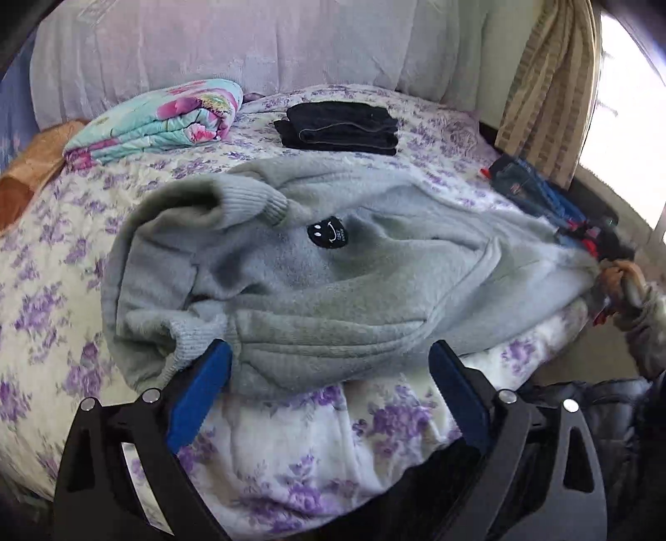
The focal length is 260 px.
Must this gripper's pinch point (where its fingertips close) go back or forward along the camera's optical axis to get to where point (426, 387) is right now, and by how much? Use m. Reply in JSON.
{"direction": "forward", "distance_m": 0.030}

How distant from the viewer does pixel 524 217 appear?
344 mm

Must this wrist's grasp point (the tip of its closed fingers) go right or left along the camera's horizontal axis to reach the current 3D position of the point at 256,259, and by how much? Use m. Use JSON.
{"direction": "left", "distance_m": 0.038}

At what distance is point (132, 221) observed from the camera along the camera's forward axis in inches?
3.88

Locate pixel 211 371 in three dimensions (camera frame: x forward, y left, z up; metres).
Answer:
(0.087, 0.046, -0.038)

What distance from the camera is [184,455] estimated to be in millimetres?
101

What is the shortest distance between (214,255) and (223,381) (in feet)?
0.20

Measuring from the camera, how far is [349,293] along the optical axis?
0.14 meters

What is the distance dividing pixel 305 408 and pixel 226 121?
1.756ft

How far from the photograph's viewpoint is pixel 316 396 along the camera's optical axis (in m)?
0.14

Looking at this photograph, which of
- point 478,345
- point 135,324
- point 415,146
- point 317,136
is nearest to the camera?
point 135,324

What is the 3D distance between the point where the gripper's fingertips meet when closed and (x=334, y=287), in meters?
0.03

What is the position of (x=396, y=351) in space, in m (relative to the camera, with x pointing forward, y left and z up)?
(0.123, -0.034, -0.039)

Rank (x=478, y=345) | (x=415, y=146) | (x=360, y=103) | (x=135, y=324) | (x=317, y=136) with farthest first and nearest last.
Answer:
1. (x=415, y=146)
2. (x=360, y=103)
3. (x=317, y=136)
4. (x=478, y=345)
5. (x=135, y=324)

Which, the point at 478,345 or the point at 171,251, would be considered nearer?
the point at 171,251

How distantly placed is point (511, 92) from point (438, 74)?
0.32 meters

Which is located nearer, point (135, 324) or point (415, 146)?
point (135, 324)

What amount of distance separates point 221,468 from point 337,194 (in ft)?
0.55

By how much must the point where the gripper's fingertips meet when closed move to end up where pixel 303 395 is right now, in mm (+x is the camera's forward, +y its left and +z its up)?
(11, 15, -38)

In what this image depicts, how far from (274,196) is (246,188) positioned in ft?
0.06

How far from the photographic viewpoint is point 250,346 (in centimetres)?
12.0

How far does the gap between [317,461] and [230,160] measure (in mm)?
418

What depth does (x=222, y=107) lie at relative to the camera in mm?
417

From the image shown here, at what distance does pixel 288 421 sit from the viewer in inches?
5.09

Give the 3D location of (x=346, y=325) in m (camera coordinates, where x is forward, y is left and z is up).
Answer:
(0.122, -0.009, -0.025)

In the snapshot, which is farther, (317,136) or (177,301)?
(317,136)

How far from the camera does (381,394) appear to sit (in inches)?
5.95
